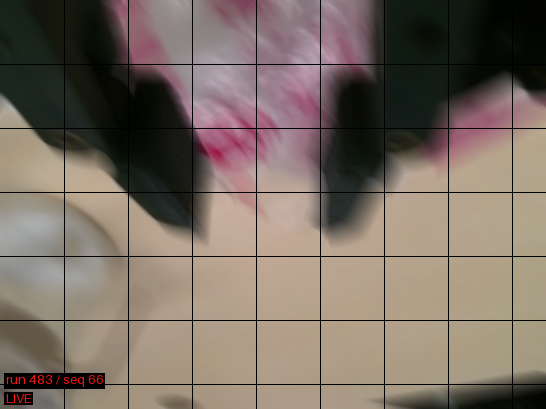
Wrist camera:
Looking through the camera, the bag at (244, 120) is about 145mm away.
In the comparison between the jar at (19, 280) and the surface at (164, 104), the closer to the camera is the surface at (164, 104).
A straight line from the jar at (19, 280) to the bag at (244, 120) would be 157mm long.
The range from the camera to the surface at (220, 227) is 251mm.
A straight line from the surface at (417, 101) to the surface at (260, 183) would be 103mm long.
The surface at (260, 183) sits 159mm from the camera.
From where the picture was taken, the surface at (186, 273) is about 284mm away.
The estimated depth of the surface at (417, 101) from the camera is 60mm.
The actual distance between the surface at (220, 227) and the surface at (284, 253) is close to 48mm.
